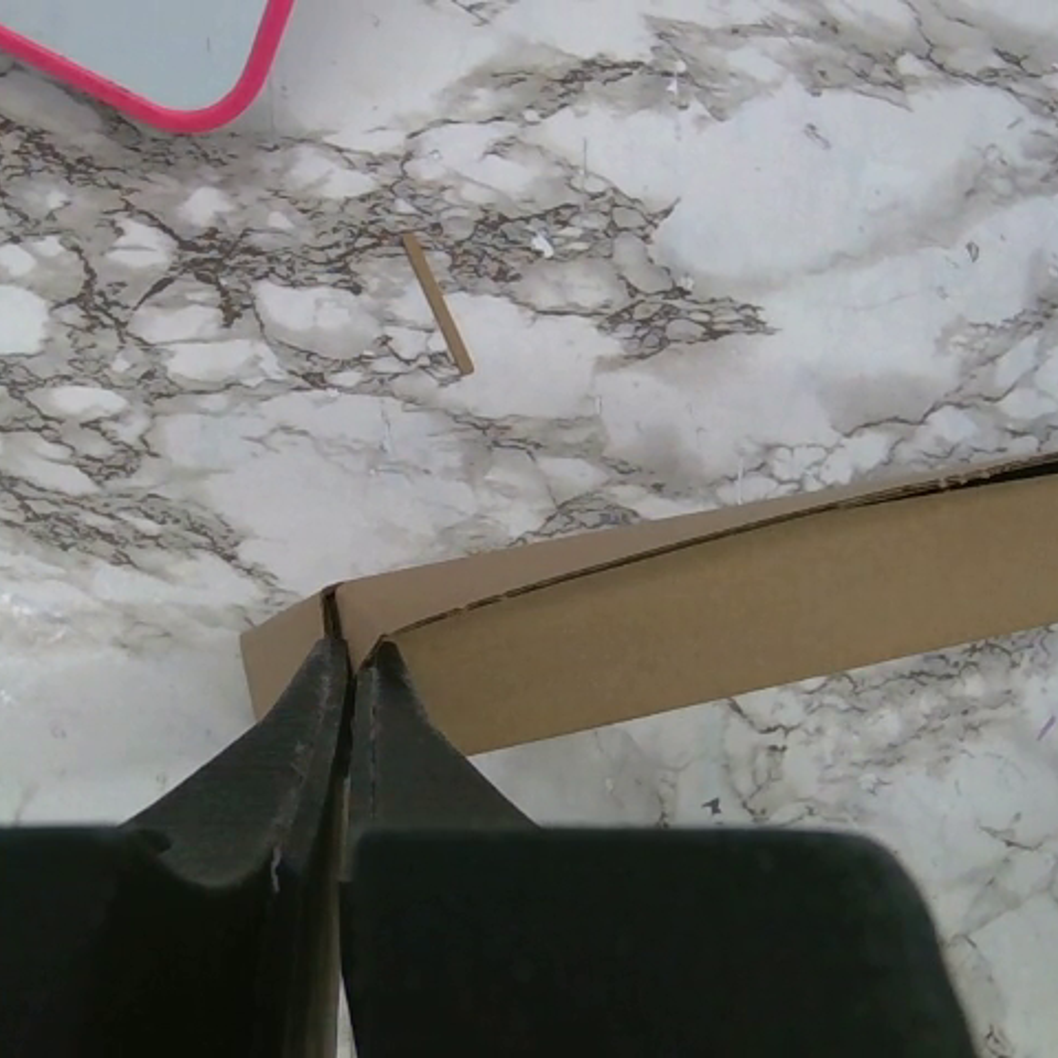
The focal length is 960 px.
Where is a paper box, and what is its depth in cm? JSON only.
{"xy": [591, 629], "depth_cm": 16.2}
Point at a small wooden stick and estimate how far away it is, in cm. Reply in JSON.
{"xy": [411, 243], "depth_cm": 31.0}
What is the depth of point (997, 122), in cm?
38.6
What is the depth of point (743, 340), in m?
0.339
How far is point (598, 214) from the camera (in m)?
0.330
